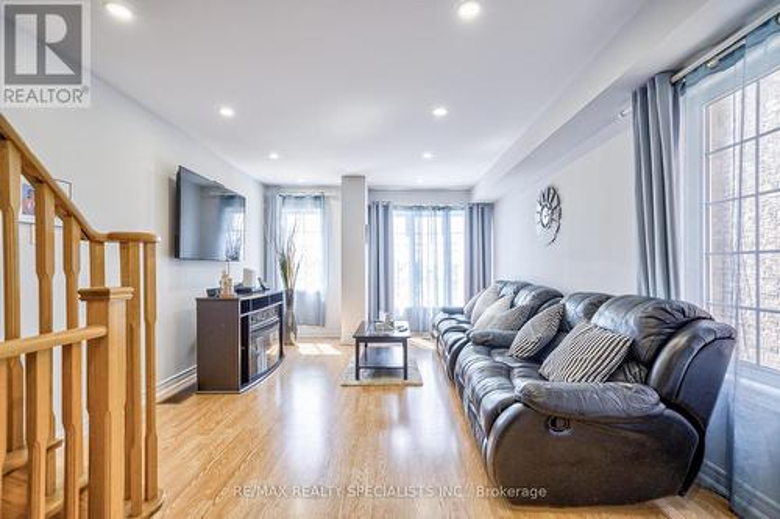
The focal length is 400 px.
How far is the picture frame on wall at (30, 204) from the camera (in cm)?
233.6
